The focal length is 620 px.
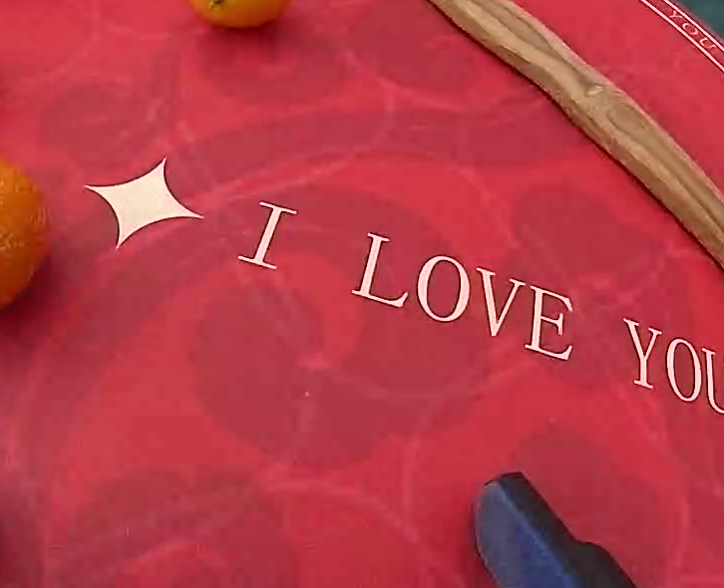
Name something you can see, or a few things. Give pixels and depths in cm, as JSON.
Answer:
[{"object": "long wooden back scratcher", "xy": [561, 97], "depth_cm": 19.0}, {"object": "round red tablecloth", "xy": [310, 374], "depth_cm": 12.8}]

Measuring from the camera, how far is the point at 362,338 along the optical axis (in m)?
0.135

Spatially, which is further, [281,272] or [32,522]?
[281,272]

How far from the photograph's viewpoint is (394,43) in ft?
0.639

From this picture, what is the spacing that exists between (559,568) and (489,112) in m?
0.139

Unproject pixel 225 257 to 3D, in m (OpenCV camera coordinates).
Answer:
(-0.031, -0.008, 0.139)

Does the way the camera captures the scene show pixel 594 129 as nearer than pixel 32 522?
No

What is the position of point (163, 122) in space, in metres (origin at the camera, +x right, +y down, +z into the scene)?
(-0.053, -0.048, 0.157)

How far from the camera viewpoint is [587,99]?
0.617 feet

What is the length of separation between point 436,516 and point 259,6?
147 mm

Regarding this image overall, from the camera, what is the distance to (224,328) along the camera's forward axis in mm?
129

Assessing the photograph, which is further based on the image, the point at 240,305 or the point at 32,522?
the point at 240,305

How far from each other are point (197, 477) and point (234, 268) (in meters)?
0.049

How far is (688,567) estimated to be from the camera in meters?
0.123

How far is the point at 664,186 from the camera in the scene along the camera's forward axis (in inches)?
6.91

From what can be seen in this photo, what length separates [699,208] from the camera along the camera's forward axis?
17.3cm

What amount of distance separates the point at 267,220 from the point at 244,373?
0.040m

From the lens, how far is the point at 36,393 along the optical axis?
0.112m
